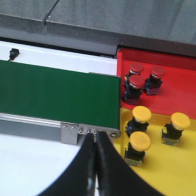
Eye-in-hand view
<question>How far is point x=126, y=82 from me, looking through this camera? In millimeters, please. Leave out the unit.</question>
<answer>525</answer>
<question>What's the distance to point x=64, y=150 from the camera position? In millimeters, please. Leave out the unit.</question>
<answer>411</answer>
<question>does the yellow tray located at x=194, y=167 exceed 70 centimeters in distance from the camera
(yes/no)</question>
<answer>no</answer>
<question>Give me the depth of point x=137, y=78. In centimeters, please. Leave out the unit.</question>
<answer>46.7</answer>
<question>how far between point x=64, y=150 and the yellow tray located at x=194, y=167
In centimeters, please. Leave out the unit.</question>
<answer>26.2</answer>
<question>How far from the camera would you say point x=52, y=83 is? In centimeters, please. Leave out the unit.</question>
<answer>43.7</answer>
